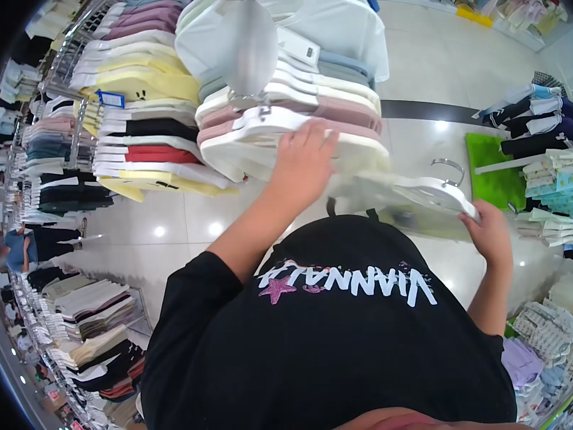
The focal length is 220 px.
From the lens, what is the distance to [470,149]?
1.214m

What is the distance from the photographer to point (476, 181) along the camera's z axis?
3.776 ft

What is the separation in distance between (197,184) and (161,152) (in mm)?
171

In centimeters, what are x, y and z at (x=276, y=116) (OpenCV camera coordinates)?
(-1.9, -17.4, 36.2)

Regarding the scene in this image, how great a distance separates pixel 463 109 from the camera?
1300 mm

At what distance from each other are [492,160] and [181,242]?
9.404ft

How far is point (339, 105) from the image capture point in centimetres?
42.0

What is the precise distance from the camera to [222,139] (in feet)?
1.525

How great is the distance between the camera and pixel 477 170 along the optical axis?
110.6cm

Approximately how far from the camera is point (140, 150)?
0.527 m

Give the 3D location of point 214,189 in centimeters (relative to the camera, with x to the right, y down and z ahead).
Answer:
(-25.5, -9.0, 74.8)

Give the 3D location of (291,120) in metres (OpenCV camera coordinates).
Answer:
(0.007, -0.170, 0.373)

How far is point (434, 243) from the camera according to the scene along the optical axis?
137.9 cm

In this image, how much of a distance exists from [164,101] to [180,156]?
199 mm

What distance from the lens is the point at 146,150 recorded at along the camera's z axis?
52.8 cm
